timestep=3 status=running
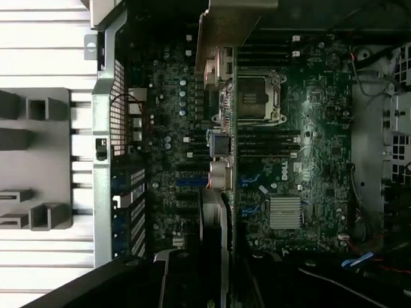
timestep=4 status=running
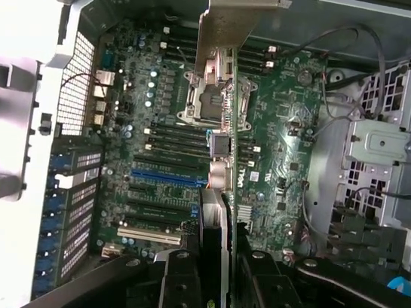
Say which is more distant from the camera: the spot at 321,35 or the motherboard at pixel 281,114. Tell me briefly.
The motherboard at pixel 281,114 is deeper.
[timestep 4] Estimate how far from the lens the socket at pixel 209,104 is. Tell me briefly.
16.0 inches, roughly.
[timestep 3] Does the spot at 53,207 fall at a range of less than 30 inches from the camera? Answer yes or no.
Yes
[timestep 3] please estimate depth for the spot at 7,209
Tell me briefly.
Depth: 16.8 inches.
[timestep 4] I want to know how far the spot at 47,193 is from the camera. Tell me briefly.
It's 10.5 inches away.
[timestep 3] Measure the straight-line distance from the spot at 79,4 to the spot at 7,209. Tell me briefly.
About 12.6 inches apart.
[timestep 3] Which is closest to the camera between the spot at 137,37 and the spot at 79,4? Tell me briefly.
Looks like the spot at 137,37.
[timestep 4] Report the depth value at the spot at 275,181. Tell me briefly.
Its depth is about 16.5 inches.
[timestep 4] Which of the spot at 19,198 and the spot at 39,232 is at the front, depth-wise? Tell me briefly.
It's the spot at 39,232.
